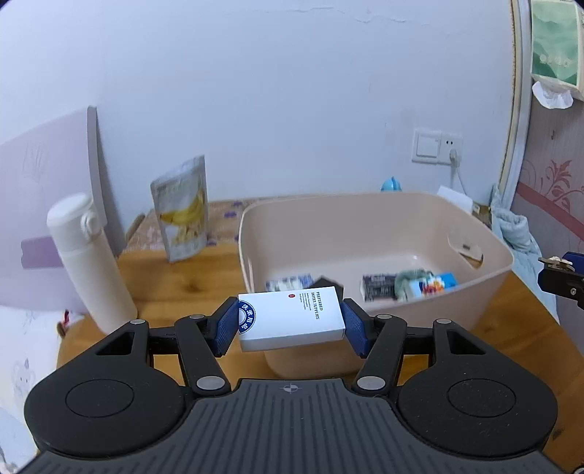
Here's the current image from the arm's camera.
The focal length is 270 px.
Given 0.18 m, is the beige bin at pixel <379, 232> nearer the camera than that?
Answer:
no
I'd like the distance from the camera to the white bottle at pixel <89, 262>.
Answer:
Its depth is about 0.233 m.
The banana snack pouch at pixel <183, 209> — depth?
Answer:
It's roughly 0.409 m from the lens.
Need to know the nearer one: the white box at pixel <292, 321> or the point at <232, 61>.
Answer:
That would be the white box at pixel <292, 321>.
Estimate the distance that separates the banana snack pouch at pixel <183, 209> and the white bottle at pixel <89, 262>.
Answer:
The distance is about 0.195 m.
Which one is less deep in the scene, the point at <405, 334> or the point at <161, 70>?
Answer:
The point at <405, 334> is closest.
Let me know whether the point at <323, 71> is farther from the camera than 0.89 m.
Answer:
no
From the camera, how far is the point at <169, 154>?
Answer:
0.565 m, roughly.
